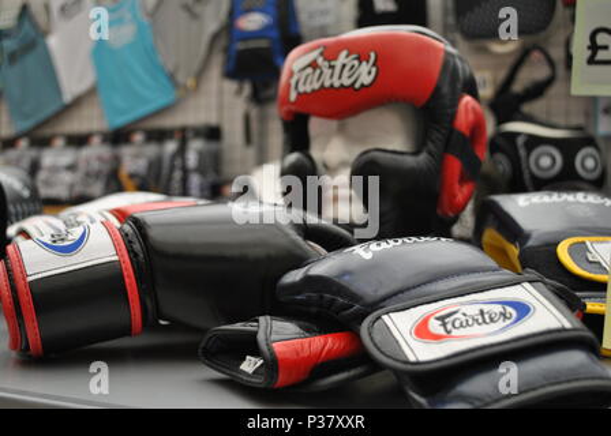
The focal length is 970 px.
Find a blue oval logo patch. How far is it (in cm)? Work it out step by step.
Position in the image: (471, 320)
Edges: (412, 331), (533, 309)
Apparent span = √((533 - 412)² + (331 - 309)²) = 123 px
True span ≈ 6.5 cm
Depth = focal length × true span / apparent span = 970 × 6.5 / 123 = 51.3 cm
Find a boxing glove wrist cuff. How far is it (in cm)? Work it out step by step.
Position in the image: (484, 348)
Edges: (364, 342), (596, 350)
Apparent span = √((596 - 364)² + (350 - 342)²) = 232 px
True span ≈ 12.0 cm
Depth = focal length × true span / apparent span = 970 × 12.0 / 232 = 50.2 cm
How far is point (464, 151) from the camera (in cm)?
77.1
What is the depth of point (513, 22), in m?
0.644
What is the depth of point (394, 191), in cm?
74.5
